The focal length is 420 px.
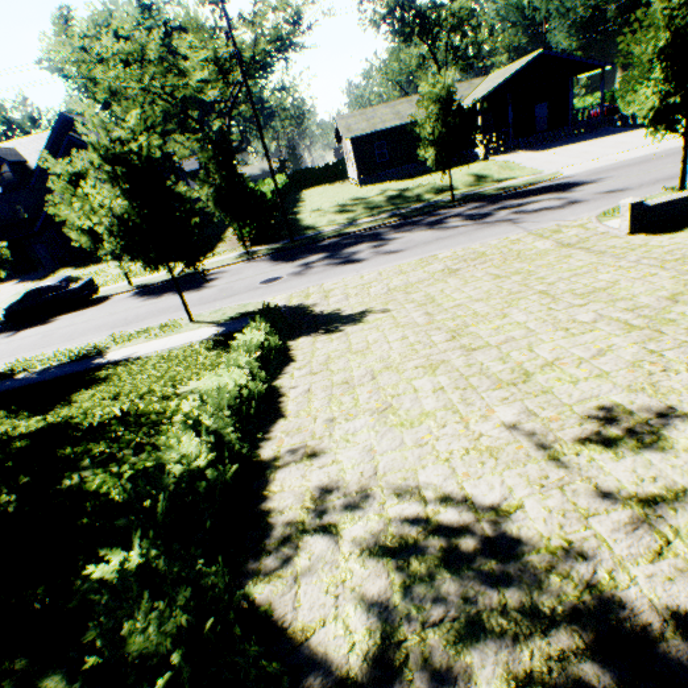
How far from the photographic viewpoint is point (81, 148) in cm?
3194

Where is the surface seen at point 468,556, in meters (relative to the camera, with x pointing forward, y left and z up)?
(3.16, -0.96, -1.64)

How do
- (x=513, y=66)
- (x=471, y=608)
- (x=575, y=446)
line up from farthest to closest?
(x=513, y=66), (x=575, y=446), (x=471, y=608)

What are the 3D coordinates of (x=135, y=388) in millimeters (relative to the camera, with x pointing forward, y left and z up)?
(9402, 4625, -993)

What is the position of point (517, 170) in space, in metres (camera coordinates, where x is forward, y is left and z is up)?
(29.09, -11.86, 11.80)

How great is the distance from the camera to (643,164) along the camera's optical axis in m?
21.1

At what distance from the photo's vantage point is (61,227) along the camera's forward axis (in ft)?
122

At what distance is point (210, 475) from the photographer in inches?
163

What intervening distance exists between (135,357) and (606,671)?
12848 millimetres

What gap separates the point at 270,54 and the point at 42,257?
2883cm

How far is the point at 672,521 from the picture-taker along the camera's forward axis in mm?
2994

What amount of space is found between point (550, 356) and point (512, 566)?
3751mm

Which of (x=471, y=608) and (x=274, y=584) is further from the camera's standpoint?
(x=274, y=584)

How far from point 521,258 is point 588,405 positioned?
874cm

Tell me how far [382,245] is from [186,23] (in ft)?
54.8

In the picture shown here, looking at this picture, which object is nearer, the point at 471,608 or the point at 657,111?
the point at 471,608

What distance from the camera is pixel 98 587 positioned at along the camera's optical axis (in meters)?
3.14

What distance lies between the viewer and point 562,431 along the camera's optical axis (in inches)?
170

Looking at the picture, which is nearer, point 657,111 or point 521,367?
point 521,367

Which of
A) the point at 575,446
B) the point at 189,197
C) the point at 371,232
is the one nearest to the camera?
the point at 575,446

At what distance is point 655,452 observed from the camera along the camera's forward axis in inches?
145

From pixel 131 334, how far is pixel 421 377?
12182mm

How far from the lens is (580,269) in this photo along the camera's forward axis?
386 inches
